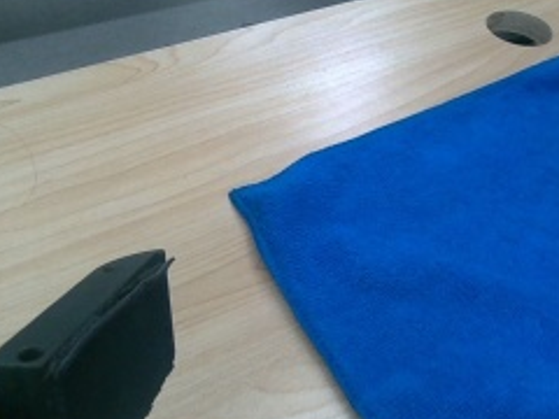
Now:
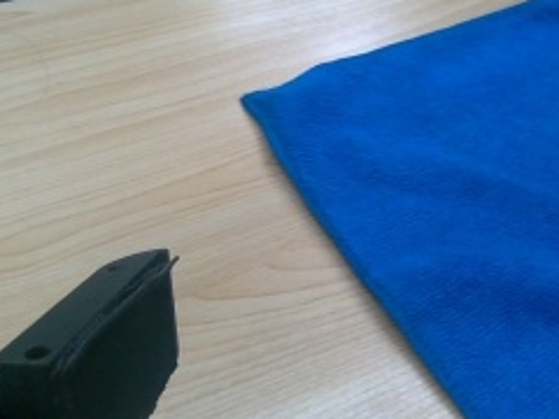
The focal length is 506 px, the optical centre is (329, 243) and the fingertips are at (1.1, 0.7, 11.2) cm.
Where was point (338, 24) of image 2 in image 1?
[328, 102]
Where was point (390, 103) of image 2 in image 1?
[380, 194]
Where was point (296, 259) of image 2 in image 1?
[286, 380]
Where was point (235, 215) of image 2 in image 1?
[224, 330]
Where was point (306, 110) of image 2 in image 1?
[295, 206]
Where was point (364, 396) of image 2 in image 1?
out of view
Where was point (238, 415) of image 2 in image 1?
out of view
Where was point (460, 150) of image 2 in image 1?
[451, 247]
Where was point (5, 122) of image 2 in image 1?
out of view
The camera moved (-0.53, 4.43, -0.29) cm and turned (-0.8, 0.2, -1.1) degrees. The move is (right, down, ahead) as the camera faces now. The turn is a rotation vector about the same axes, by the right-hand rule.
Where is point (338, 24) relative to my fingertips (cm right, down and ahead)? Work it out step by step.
In image 1: (328, 102)
Lens distortion: small
With the camera's turn undone = (328, 102) rotated by (0.8, -0.2, 1.1) degrees = (329, 94)
Shift in y = 94 − 24 = 70 px
Pixels from centre = 94 − 243 = -149 px
Depth = (focal length × move down − pixels from centre × move ahead) ÷ shift = (506 × 4.43 − (-149) × (-0.29)) ÷ 70 = (2241.58 − 43.21) ÷ 70 = 2198.37 ÷ 70 = 31.4 cm
Right of the camera = (x − centre x) × depth ÷ focal length = (338 − 329) × 31.4 ÷ 506 = 0.6 cm
Down from the camera = (y − centre y) × depth ÷ focal length = (24 − 243) × 31.4 ÷ 506 = -13.6 cm
From the fingertips = (right, down, depth) − fingertips = (0.6, -13.6, 31.4) − (1.1, 0.7, 11.2) = (-0.5, -14.3, 20.2) cm
If I closed now, would that point be between the fingertips? no
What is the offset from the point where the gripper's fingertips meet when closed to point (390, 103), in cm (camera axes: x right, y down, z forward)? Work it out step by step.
In image 1: (380, 194)
Lens distortion: small
With the camera's turn undone = (380, 194) rotated by (0.8, -0.2, 1.1) degrees = (379, 188)
Shift in y = 188 − 103 = 85 px
Pixels from centre = 188 − 243 = -55 px
Depth = (focal length × move down − pixels from centre × move ahead) ÷ shift = (506 × 4.43 − (-55) × (-0.29)) ÷ 85 = (2241.58 − 15.95) ÷ 85 = 2225.63 ÷ 85 = 26.2 cm
Right of the camera = (x − centre x) × depth ÷ focal length = (390 − 329) × 26.2 ÷ 506 = 3.2 cm
Down from the camera = (y − centre y) × depth ÷ focal length = (103 − 243) × 26.2 ÷ 506 = -7.2 cm
From the fingertips = (right, down, depth) − fingertips = (3.2, -7.2, 26.2) − (1.1, 0.7, 11.2) = (2.1, -7.9, 15.0) cm
If I closed now, would that point be between the fingertips? no
